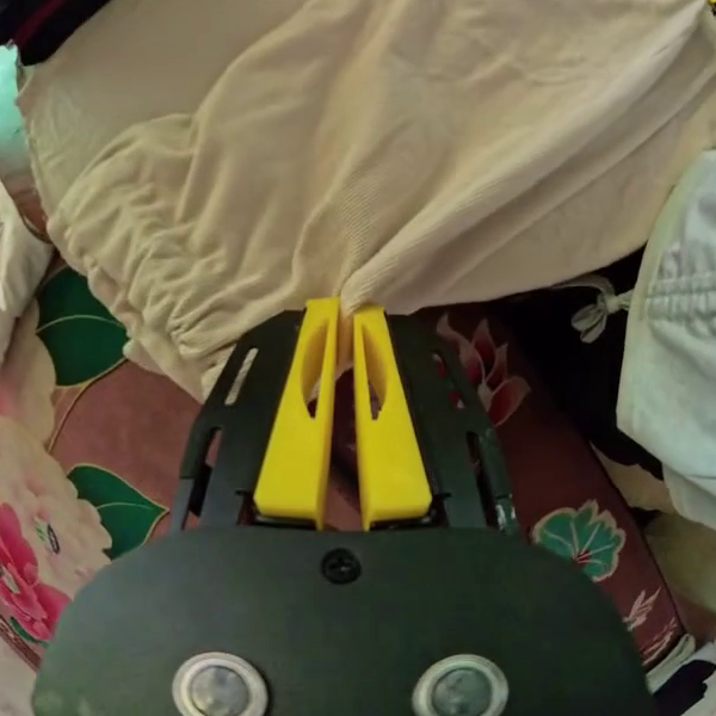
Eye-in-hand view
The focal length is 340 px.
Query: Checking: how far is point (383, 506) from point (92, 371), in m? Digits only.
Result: 0.433
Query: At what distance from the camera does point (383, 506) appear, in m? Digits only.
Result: 0.067
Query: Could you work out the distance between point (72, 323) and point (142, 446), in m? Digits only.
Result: 0.182
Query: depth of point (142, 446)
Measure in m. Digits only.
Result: 0.353
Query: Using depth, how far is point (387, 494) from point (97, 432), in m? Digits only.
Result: 0.456
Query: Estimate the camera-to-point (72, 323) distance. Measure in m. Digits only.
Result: 0.333
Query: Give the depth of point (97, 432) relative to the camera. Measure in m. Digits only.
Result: 0.357
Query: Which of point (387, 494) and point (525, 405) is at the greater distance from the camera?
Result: point (525, 405)
